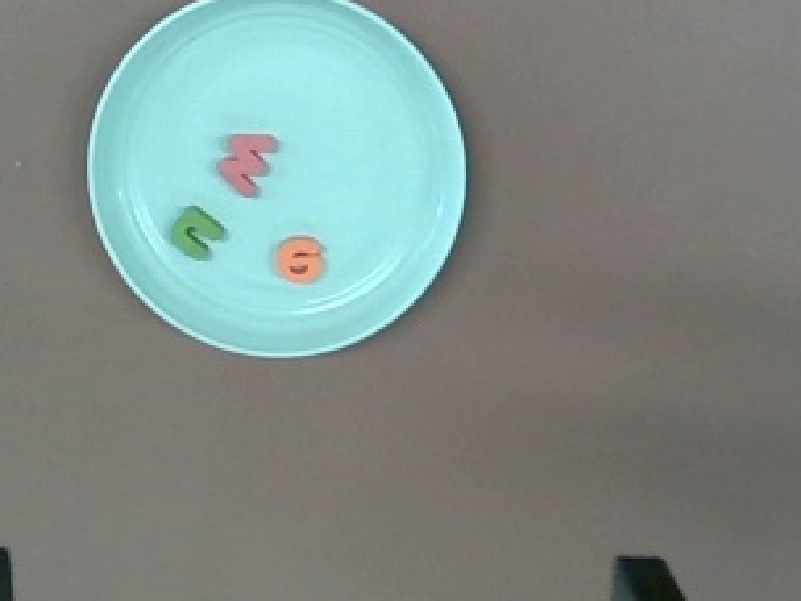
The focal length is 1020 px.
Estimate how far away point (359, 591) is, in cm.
61.4
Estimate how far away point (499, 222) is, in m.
0.57
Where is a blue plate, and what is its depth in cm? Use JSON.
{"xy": [296, 69], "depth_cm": 54.2}
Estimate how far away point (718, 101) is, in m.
0.55
